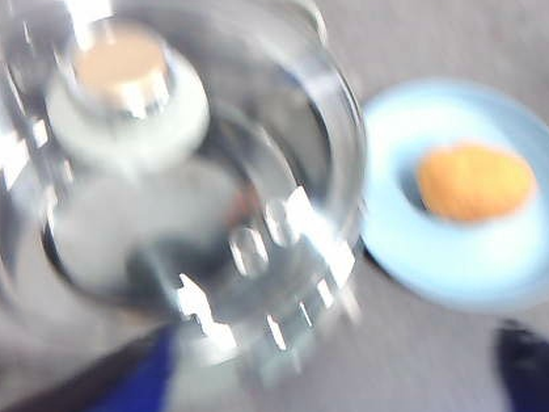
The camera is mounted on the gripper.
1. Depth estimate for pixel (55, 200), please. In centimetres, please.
40.4 centimetres from the camera.
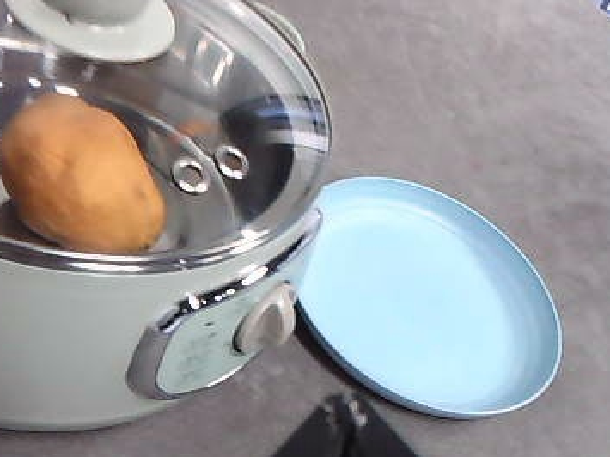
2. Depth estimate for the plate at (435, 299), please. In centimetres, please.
53.9 centimetres from the camera.
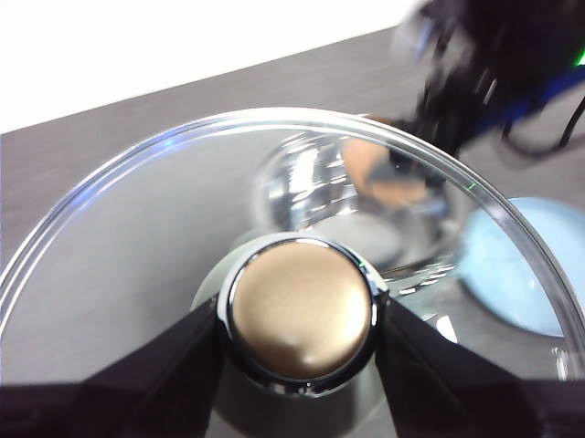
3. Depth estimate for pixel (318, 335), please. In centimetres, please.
10.1 centimetres from the camera.
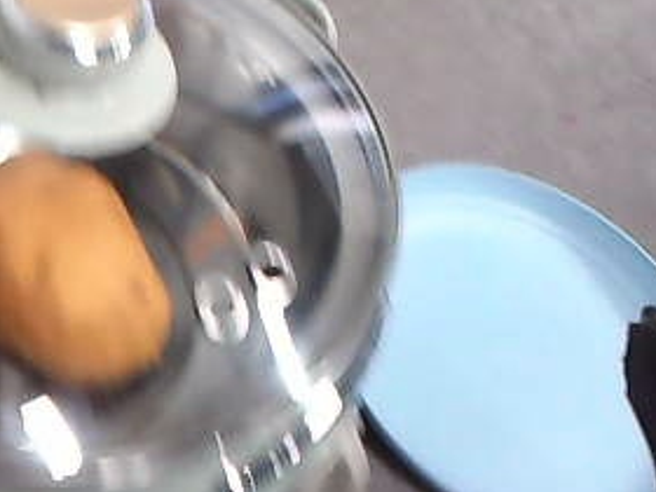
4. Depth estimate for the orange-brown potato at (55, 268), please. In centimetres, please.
36.6 centimetres from the camera.
